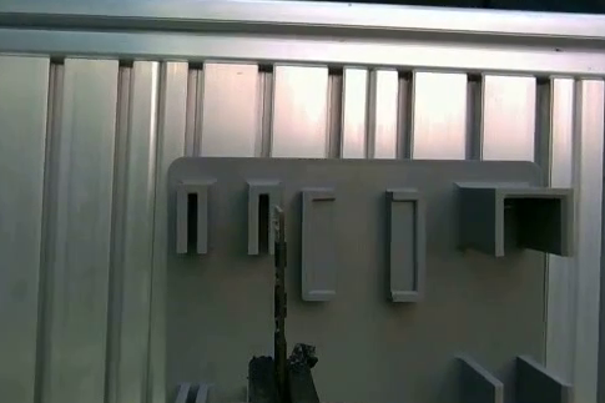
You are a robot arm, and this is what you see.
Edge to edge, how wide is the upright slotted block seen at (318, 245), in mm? 19 millimeters
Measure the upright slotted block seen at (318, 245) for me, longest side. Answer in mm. That's around 58 millimeters.
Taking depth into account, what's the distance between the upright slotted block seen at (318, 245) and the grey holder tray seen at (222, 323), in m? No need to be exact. 0.07 meters
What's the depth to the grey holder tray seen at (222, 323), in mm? 268 millimeters or so.
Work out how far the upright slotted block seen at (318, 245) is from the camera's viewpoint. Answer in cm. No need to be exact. 26 centimeters or so.
